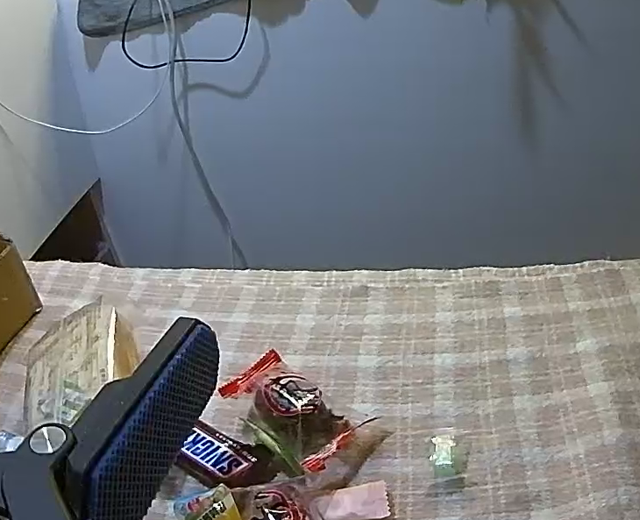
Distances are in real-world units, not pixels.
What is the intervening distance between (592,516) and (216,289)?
30.3 cm

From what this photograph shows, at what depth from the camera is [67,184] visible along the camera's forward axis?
80.7cm

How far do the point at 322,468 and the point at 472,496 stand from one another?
0.078m

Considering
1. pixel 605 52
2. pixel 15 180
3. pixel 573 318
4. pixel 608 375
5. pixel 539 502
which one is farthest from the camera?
pixel 15 180

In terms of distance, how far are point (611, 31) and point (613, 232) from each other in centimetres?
34.1

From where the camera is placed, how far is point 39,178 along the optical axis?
0.733m

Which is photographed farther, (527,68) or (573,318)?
(527,68)

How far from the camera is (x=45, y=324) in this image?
40.2 centimetres

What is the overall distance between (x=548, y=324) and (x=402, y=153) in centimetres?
47.3

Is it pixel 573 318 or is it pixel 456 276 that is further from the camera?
pixel 456 276

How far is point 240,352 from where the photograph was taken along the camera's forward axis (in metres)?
0.362

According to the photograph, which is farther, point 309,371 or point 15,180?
point 15,180

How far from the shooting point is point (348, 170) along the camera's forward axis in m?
0.796

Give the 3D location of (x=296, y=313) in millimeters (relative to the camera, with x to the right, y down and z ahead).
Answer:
(-17, 38, 385)

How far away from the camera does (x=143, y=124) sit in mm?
816

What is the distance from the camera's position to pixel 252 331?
0.377 m

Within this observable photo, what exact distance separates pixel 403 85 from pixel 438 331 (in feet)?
1.504

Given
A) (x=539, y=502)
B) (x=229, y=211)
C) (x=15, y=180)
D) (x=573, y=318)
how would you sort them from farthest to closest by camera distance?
(x=229, y=211) > (x=15, y=180) > (x=573, y=318) > (x=539, y=502)

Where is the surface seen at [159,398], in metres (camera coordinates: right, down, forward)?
(-0.030, 0.025, 0.093)

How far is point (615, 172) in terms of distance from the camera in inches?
28.59

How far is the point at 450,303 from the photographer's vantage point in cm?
36.9

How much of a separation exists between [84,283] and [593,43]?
2.225 feet

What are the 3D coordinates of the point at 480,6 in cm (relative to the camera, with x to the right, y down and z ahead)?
(20.2, -32.9, 62.3)
